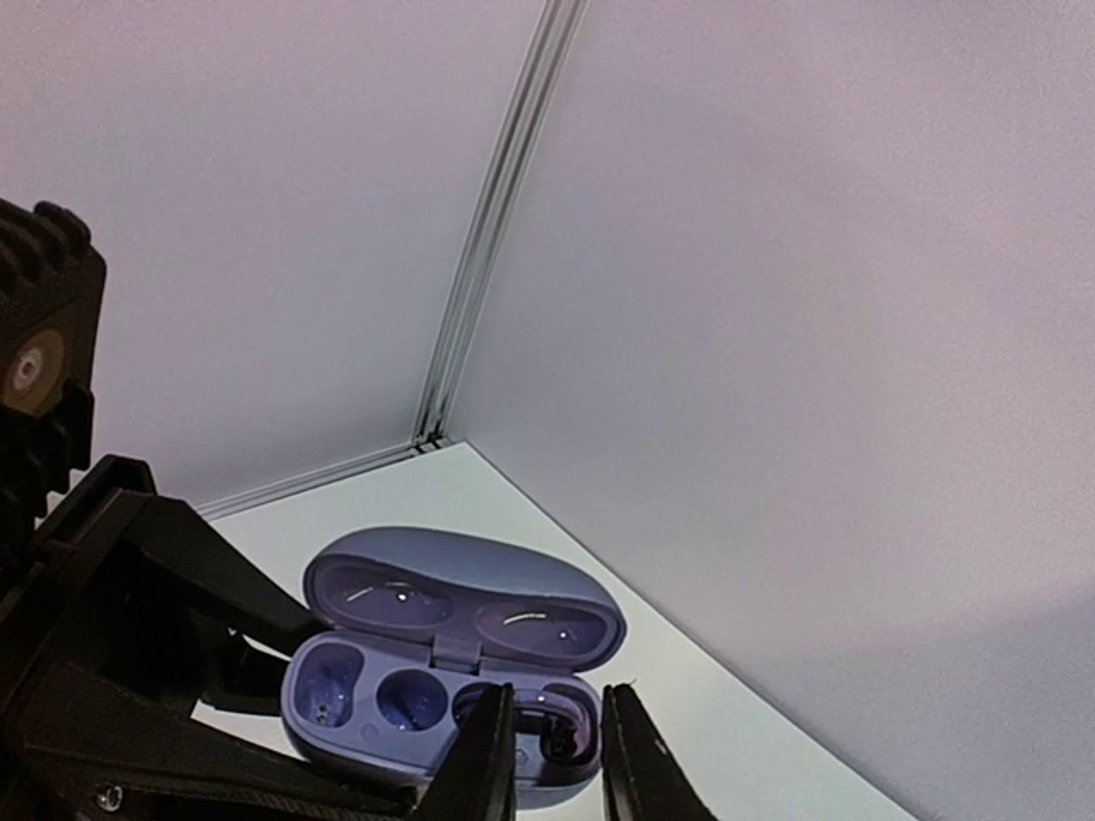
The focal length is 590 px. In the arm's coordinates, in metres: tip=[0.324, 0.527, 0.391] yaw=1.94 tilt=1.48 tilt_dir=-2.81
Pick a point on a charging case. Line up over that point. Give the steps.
Charging case: pixel (438, 614)
Where the gripper would land: (552, 717)
Offset right in the picture ≈ -0.023 m
Offset up in the picture ≈ 0.018 m
Picture right, in the arm's axes = (cos(yaw), sin(yaw)) = (cos(1.94), sin(1.94)) = (-0.361, 0.933)
Picture up, in the arm's axes = (-sin(yaw), cos(yaw)) = (-0.933, -0.361)
Move = offset right × picture right + offset up × picture up = -0.023 × (-0.361, 0.933) + 0.018 × (-0.933, -0.361) = (-0.008, -0.028) m
New position = tip + move = (0.324, 0.527) + (-0.008, -0.028) = (0.316, 0.499) m
Length of the move = √((-0.008)² + (-0.028)²) = 0.029 m
Lined up already (within 0.02 m)? 0.029 ≥ 0.02, so no
